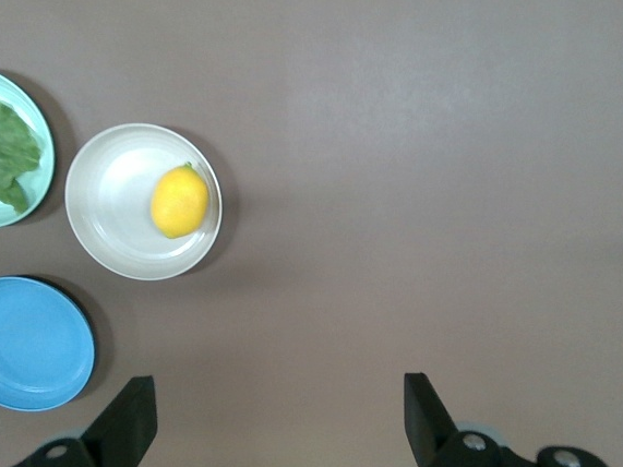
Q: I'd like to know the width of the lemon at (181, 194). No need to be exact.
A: 3 inches
